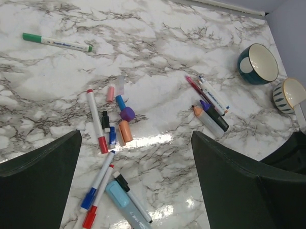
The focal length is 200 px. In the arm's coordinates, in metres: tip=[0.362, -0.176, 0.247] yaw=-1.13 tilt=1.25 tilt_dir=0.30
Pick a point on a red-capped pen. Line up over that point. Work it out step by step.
Red-capped pen: at (96, 120)
Where the gripper would land: (89, 162)
Offset right in the picture ≈ 0.005 m
Offset up in the picture ≈ 0.073 m
Picture right, in the arm's axes = (cos(yaw), sin(yaw)) = (cos(-1.13), sin(-1.13)) = (0.427, -0.904)
Picture up, in the arm's axes = (-sin(yaw), cos(yaw)) = (0.904, 0.427)
Move = offset right · picture right + offset up · picture up = 0.005 · (0.427, -0.904) + 0.073 · (0.904, 0.427) = (0.068, 0.027) m
Target = tip + move = (0.362, -0.176) + (0.068, 0.027) = (0.430, -0.149) m
Distance to move = √(0.068² + 0.027²) = 0.073 m
Lined up before moving (within 0.02 m)? 0.073 ≥ 0.02, so no
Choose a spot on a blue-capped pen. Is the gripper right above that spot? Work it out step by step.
Blue-capped pen: at (98, 181)
Where the gripper would land: (89, 162)
Offset right in the picture ≈ 0.016 m
Offset up in the picture ≈ -0.033 m
Picture right, in the arm's axes = (cos(yaw), sin(yaw)) = (cos(-1.13), sin(-1.13)) = (0.427, -0.904)
Picture up, in the arm's axes = (-sin(yaw), cos(yaw)) = (0.904, 0.427)
Move = offset right · picture right + offset up · picture up = 0.016 · (0.427, -0.904) + (-0.033) · (0.904, 0.427) = (-0.023, -0.029) m
Target = tip + move = (0.362, -0.176) + (-0.023, -0.029) = (0.339, -0.205) m
Distance to move = √((-0.023)² + (-0.029)²) = 0.037 m
Lined up (within 0.02 m)? 0.037 ≥ 0.02, so no
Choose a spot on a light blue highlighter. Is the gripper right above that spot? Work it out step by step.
Light blue highlighter: at (125, 205)
Where the gripper would land: (89, 162)
Offset right in the picture ≈ 0.064 m
Offset up in the picture ≈ -0.071 m
Picture right, in the arm's axes = (cos(yaw), sin(yaw)) = (cos(-1.13), sin(-1.13)) = (0.427, -0.904)
Picture up, in the arm's axes = (-sin(yaw), cos(yaw)) = (0.904, 0.427)
Move = offset right · picture right + offset up · picture up = 0.064 · (0.427, -0.904) + (-0.071) · (0.904, 0.427) = (-0.037, -0.088) m
Target = tip + move = (0.362, -0.176) + (-0.037, -0.088) = (0.325, -0.264) m
Distance to move = √((-0.037)² + (-0.088)²) = 0.095 m
Lined up (within 0.02 m)? 0.095 ≥ 0.02, so no
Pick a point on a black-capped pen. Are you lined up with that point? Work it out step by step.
Black-capped pen: at (132, 196)
Where the gripper would land: (89, 162)
Offset right in the picture ≈ 0.078 m
Offset up in the picture ≈ -0.059 m
Picture right, in the arm's axes = (cos(yaw), sin(yaw)) = (cos(-1.13), sin(-1.13)) = (0.427, -0.904)
Picture up, in the arm's axes = (-sin(yaw), cos(yaw)) = (0.904, 0.427)
Move = offset right · picture right + offset up · picture up = 0.078 · (0.427, -0.904) + (-0.059) · (0.904, 0.427) = (-0.020, -0.096) m
Target = tip + move = (0.362, -0.176) + (-0.020, -0.096) = (0.342, -0.272) m
Distance to move = √((-0.020)² + (-0.096)²) = 0.098 m
Lined up (within 0.02 m)? 0.098 ≥ 0.02, so no
